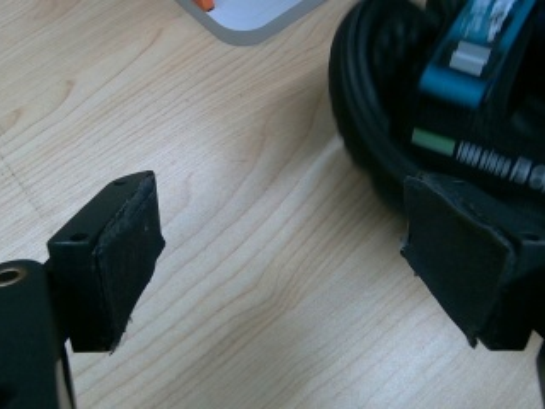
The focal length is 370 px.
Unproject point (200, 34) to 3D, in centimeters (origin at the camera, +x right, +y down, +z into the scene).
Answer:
(-4.6, -10.8, 23.3)

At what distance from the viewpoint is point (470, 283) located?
81 millimetres

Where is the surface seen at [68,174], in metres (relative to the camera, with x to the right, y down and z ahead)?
(-0.108, -0.016, 0.191)

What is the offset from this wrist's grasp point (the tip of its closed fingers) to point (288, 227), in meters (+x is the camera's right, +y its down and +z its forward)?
(0.007, 0.016, 0.078)

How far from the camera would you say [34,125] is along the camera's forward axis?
0.660ft

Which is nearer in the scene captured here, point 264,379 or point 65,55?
point 264,379

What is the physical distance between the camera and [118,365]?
157mm

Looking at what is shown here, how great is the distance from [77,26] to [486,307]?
0.266 meters

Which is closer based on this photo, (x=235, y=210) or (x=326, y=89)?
(x=235, y=210)

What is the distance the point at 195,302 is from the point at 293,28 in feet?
0.593

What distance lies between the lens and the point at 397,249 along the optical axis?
0.606ft

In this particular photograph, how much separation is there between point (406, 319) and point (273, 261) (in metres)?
0.067

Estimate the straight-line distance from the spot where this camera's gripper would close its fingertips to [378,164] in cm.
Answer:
7.6

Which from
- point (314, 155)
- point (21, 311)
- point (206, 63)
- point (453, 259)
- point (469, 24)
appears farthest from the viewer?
point (206, 63)

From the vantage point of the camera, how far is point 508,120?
6.06 inches

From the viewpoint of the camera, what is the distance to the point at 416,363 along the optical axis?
0.540 ft

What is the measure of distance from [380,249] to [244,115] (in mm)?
105

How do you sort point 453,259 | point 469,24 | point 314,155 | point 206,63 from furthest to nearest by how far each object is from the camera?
point 206,63 → point 314,155 → point 469,24 → point 453,259

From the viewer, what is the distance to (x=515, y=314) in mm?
75

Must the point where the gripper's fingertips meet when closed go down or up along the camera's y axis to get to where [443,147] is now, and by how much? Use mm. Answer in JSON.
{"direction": "up", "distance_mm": 19}

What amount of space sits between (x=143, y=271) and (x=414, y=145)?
125 millimetres

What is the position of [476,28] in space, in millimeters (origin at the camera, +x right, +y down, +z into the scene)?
(84, -73, 155)

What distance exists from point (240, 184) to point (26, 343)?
0.145 metres

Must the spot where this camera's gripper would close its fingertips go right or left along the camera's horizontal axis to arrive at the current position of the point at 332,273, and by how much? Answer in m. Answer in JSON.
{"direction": "right", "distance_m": 0.028}

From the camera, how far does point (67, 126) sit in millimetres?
202

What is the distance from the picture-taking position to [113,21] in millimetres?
234

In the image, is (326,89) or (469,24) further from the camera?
(326,89)
